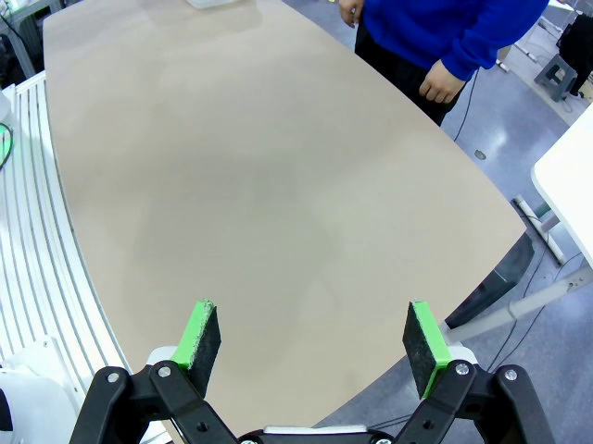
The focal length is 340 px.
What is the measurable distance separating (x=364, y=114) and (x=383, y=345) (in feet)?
1.224

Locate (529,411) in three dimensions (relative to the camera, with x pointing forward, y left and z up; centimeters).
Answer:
(6.4, -6.2, -4.9)

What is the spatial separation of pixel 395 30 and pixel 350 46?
169.2cm

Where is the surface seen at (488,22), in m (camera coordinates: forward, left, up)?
(0.542, -0.414, 0.447)

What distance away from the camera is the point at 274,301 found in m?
0.375

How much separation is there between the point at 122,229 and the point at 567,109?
3.737 metres

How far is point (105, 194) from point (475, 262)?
529 millimetres

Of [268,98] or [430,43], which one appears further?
[430,43]

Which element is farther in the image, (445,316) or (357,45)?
(357,45)

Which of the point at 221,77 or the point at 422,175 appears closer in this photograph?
the point at 422,175

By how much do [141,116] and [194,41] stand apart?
0.238 meters

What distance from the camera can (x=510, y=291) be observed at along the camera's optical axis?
139.3 centimetres

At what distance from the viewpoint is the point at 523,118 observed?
2128mm

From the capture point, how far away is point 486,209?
0.480 m

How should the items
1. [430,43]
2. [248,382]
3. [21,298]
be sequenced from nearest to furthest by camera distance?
[248,382]
[21,298]
[430,43]

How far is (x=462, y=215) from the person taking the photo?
467 mm

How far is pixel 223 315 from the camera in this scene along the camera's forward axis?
36.0cm

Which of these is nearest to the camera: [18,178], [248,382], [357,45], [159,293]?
[248,382]

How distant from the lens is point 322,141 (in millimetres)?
497

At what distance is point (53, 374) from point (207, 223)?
1.199 ft

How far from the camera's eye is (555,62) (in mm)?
2260

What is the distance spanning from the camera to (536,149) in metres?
1.964

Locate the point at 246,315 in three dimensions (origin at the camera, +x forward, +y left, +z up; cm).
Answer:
(36.2, 5.6, -9.7)
